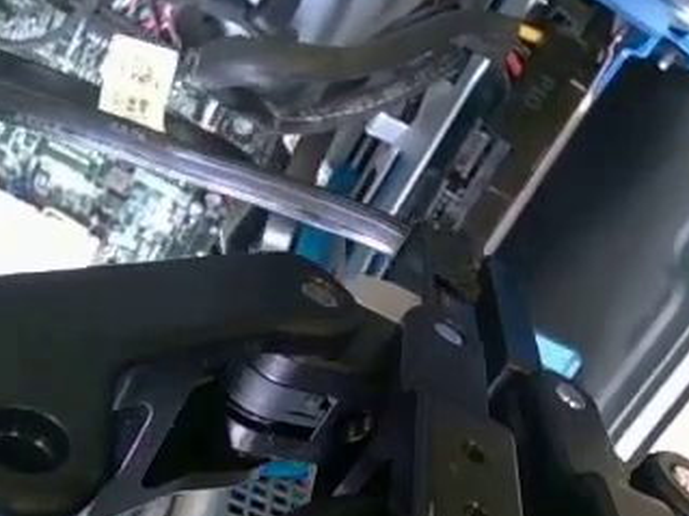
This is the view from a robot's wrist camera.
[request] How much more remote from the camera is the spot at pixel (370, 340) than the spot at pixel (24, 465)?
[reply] Something like 4.3 centimeters.
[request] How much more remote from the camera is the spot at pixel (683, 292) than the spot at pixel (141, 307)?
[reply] Something like 10.4 centimeters.
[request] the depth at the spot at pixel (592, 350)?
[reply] The spot at pixel (592, 350) sits about 21.8 centimeters away.
